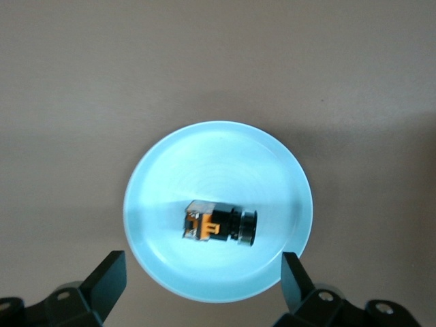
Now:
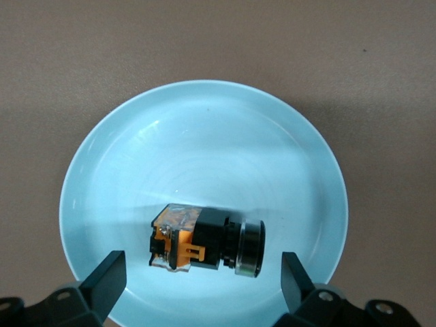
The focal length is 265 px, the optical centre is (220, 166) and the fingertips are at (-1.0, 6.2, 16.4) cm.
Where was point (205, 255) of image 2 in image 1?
[219, 230]
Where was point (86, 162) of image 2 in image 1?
[142, 172]
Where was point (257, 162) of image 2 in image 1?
[253, 173]
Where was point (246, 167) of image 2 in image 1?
[245, 176]
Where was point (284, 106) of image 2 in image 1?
[271, 138]
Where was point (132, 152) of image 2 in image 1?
[171, 165]
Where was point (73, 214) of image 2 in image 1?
[131, 205]
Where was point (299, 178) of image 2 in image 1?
[281, 184]
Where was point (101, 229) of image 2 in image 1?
[149, 215]
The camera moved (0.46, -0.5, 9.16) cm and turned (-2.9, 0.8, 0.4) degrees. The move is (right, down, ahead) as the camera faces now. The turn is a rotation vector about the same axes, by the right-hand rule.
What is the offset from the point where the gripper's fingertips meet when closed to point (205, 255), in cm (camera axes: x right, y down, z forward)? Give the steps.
Match in image 1: (219, 230)
Lens distortion: small
With the camera's turn undone = (219, 230) rotated by (2.9, -0.8, -0.4) degrees = (216, 216)
Shift in y = 216 − 255 = -39 px
Pixels from centre = 216 − 166 = 50 px
Depth = (focal length × move down − pixels from centre × move ahead) / shift = (265 × (-0.5) − 50 × 9.16) / (-39) = (-132.5 − 458) / (-39) = -590.5 / (-39) = 15.1 cm
Right of the camera = (x − centre x) × depth / focal length = (205 − 220) × 15.1 / 265 = -0.9 cm
Down from the camera = (y − centre y) × depth / focal length = (255 − 166) × 15.1 / 265 = 5.1 cm
From the fingertips = (right, down, depth) − fingertips = (-0.9, 5.1, 15.1) − (-1.0, 6.2, 16.4) = (0.1, -1.1, -1.3) cm
Between the fingers? maybe
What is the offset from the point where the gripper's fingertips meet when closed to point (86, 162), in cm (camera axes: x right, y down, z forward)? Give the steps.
Match in image 1: (142, 172)
Lens distortion: small
With the camera's turn undone = (142, 172) rotated by (2.9, -0.8, -0.4) degrees = (138, 159)
Shift in x = 138 − 86 = 52 px
Pixels from centre = 138 − 220 = -82 px
Depth = (focal length × move right − pixels from centre × move ahead) / shift = (265 × 0.46 − (-82) × 9.16) / 52 = (121.9 − (-751.12)) / 52 = 873.02 / 52 = 16.8 cm
Right of the camera = (x − centre x) × depth / focal length = (86 − 220) × 16.8 / 265 = -8.5 cm
Down from the camera = (y − centre y) × depth / focal length = (162 − 166) × 16.8 / 265 = -0.3 cm
From the fingertips = (right, down, depth) − fingertips = (-8.5, -0.3, 16.8) − (-1.0, 6.2, 16.4) = (-7.5, -6.5, 0.4) cm
Between the fingers? no
